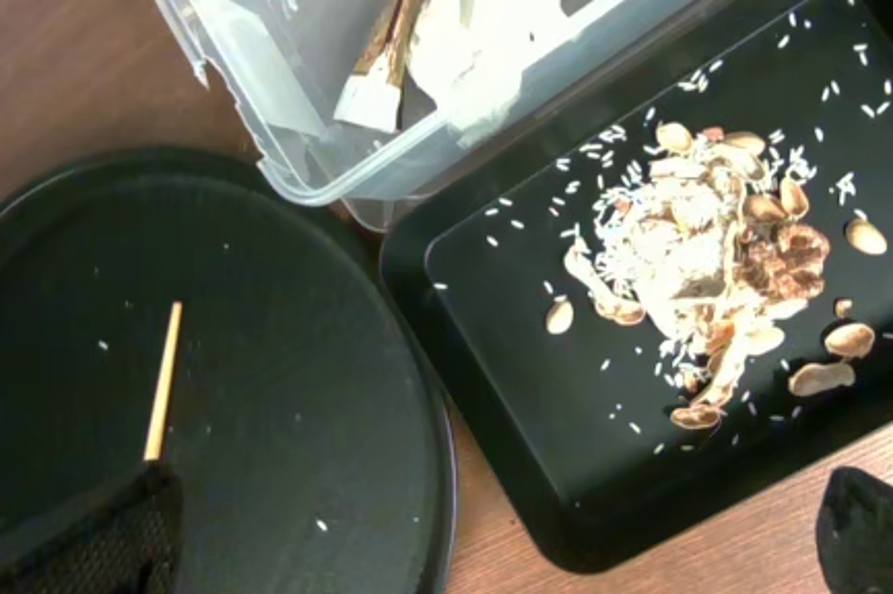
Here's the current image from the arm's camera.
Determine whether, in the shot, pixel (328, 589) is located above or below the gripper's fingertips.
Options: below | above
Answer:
below
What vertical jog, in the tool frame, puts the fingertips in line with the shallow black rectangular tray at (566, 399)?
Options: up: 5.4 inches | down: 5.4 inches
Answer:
down: 5.4 inches
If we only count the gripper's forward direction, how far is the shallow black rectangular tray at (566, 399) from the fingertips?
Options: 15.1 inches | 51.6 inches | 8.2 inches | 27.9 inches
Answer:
8.2 inches
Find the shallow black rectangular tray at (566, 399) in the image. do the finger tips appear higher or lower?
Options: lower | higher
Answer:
lower
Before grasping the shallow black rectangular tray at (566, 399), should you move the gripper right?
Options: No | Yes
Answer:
Yes
